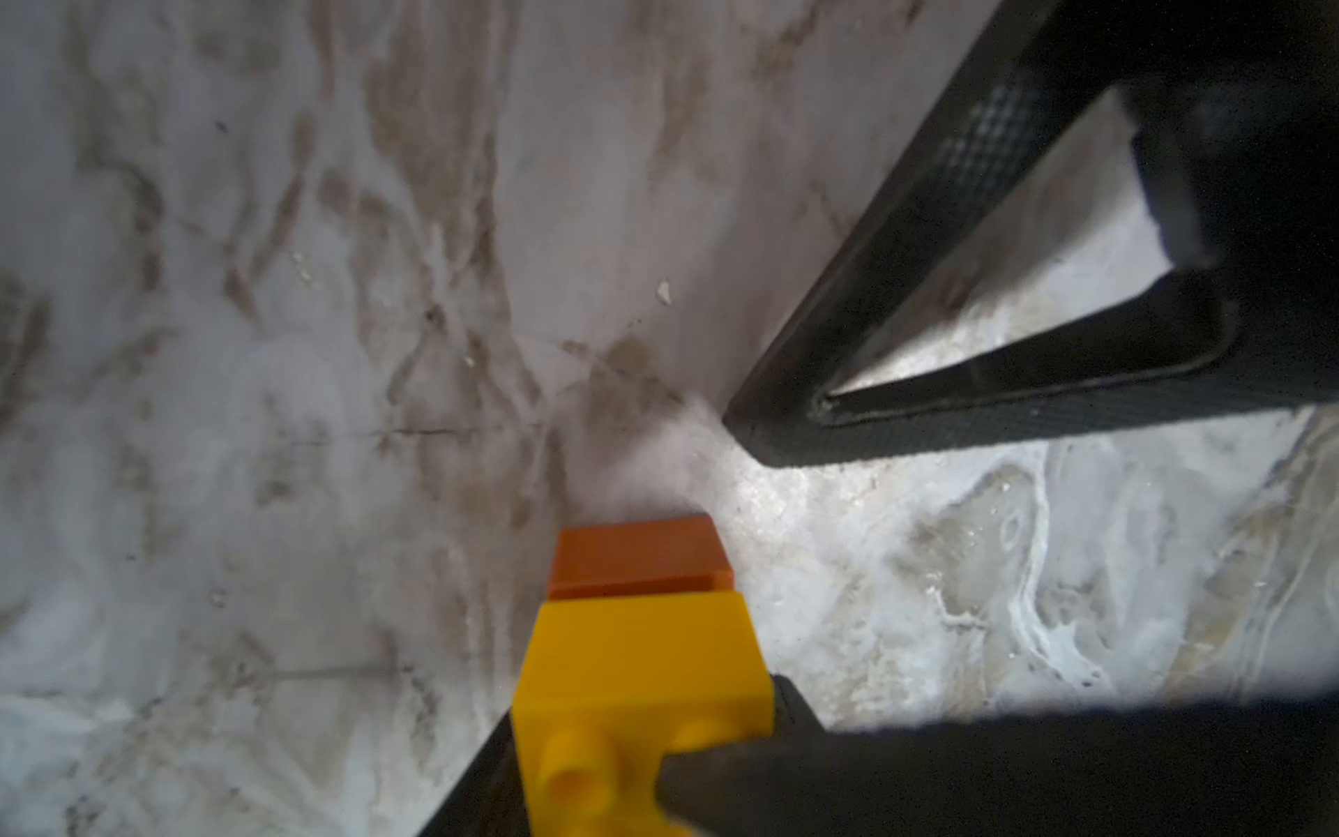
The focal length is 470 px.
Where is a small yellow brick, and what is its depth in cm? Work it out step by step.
Pixel: (644, 672)
Edges: (512, 723), (773, 708)
Size in the image = √((773 - 512)² + (723 - 708)²) = 261 px
Physical size ≈ 3.2 cm
Distance from the camera = focal length · physical size / size in the image = 470 · 3.2 / 261 = 5.8 cm
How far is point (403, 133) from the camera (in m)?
0.073
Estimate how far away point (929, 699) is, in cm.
12.0
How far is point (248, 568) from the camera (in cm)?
9.2
